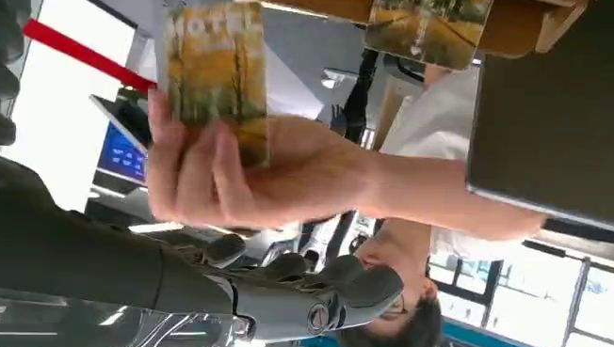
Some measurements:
Q: Could you estimate how far point (x=436, y=3) is from the camera?
A: 19.4 centimetres
Q: Could you estimate how far point (x=479, y=23) is from the camera?
A: 19.3 centimetres
Q: Could you estimate how far point (x=470, y=23) is from the camera?
A: 19.4 centimetres
Q: Could you estimate how far point (x=550, y=9) is from the camera?
A: 19.9 centimetres
